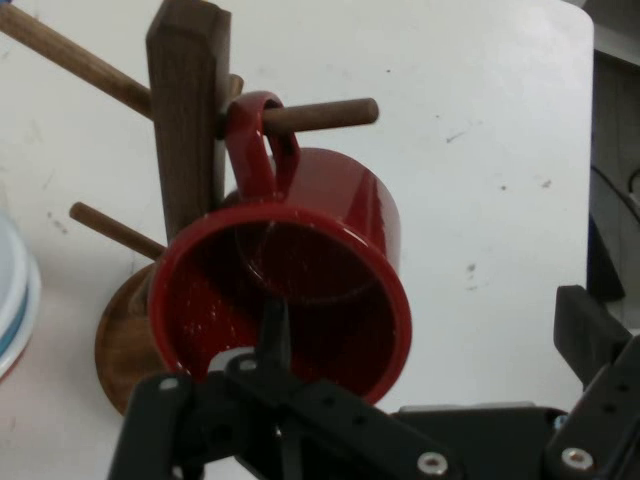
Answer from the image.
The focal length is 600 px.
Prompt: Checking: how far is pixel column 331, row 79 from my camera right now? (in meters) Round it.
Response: 0.59 m

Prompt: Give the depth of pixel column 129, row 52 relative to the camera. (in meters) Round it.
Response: 0.56 m

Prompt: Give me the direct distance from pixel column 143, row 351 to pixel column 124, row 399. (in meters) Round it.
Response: 0.03 m

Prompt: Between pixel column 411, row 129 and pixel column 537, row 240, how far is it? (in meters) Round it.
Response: 0.16 m

